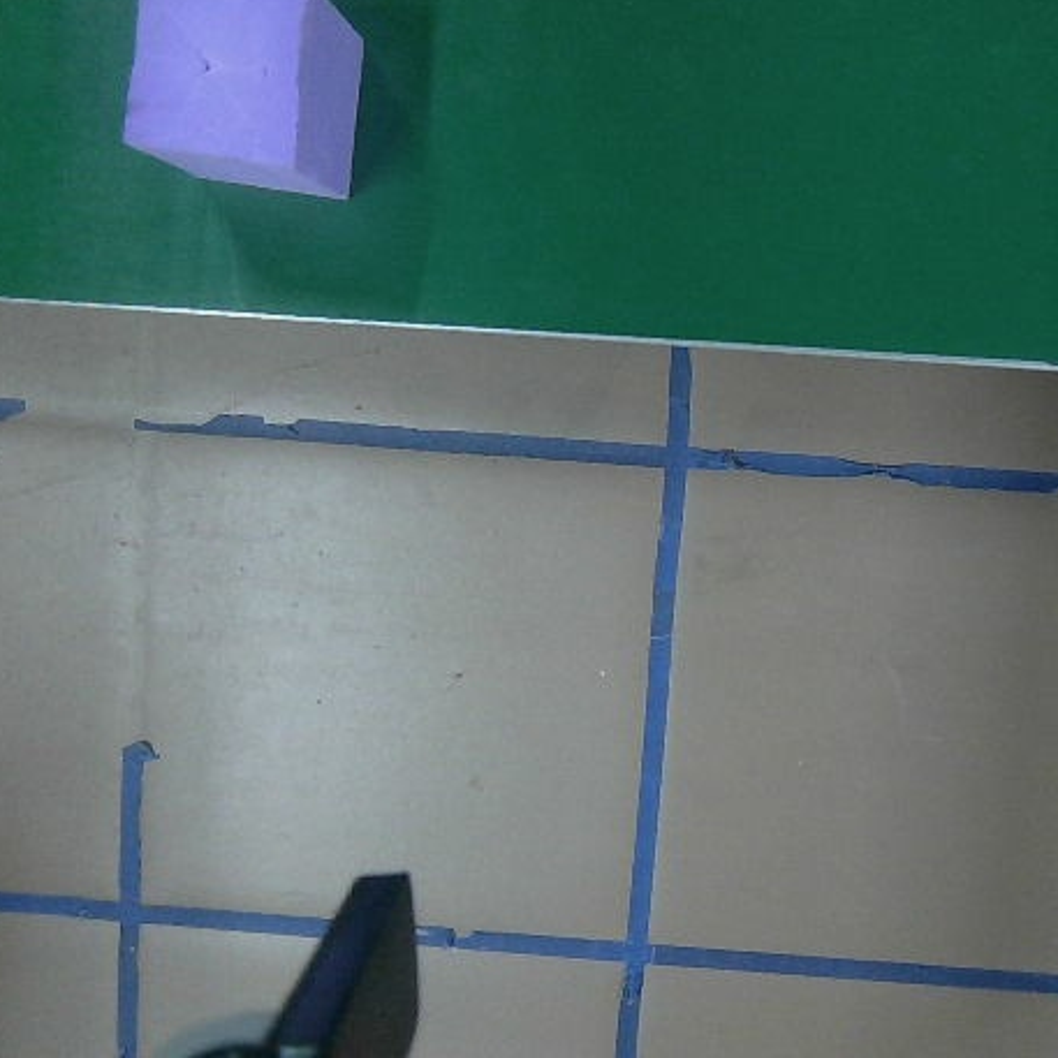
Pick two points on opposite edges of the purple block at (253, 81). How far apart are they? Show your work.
Physical span: about 7.7 cm
Opposite edges: (133, 68), (358, 93)
Span in the image = sqrt((358 - 133)^2 + (93 - 68)^2) = 226 px
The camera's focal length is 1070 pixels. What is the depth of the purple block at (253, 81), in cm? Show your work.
Depth = focal length * physical span / span in the image = 1070 * 7.7 / 226 = 36.5 cm
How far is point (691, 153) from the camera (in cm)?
41.2
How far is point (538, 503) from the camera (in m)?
0.504
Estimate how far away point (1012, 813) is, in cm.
51.6
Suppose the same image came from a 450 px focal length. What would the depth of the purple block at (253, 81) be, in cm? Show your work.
Depth = focal length * physical span / span in the image = 450 * 7.7 / 226 = 15.3 cm
